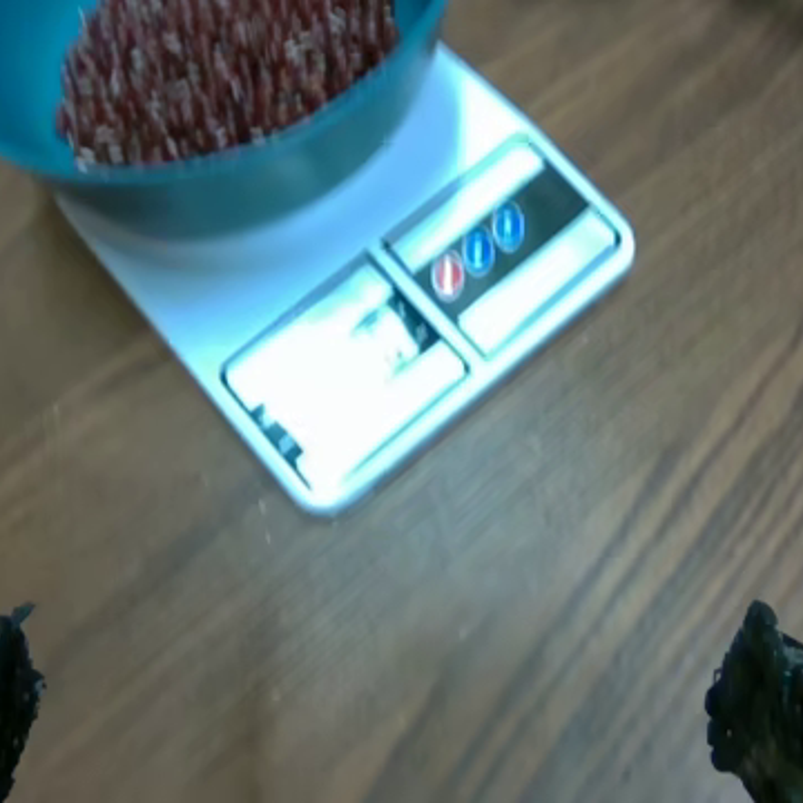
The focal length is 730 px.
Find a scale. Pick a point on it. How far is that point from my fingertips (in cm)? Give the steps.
Where the fingertips would meet: at (382, 660), depth ≈ 9.5 cm
Scale: at (349, 315), depth ≈ 25.0 cm
Forward = object depth − fingertip depth = 25.0 − 9.5 = 15.5 cm
Right of the fingertips ≈ -1.3 cm
Down from the fingertips ≈ -6.4 cm
Straight-line distance = √(forward² + right² + down²) = √(15.5² + (-1.3)² + (-6.4)²) = 16.8 cm
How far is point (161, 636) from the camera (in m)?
0.24
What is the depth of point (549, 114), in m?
0.29
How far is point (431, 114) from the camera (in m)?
0.27
